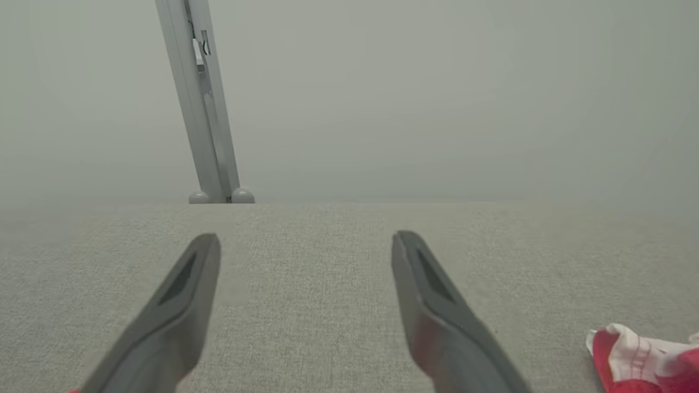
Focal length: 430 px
Question: Less than 0.27 metres between the lens and pixel (x=149, y=27)? (Y/N)
Answer: N

Question: What is the distance between the camera and pixel (x=56, y=167) in meters? Digits only.
Answer: 0.724

Question: What depth does the camera see pixel (x=436, y=158) at in meters? Digits only.
Answer: 0.681

Question: Tell me the distance between the camera and pixel (x=344, y=45). [meters] Digits only.
Answer: 0.614

Question: Find the distance between pixel (x=82, y=17) and the camera. [meters] Digits only.
Answer: 0.606

Question: Give an estimate of the distance between pixel (x=56, y=167) and pixel (x=344, y=45). [meters] Digits only.
Answer: 0.558

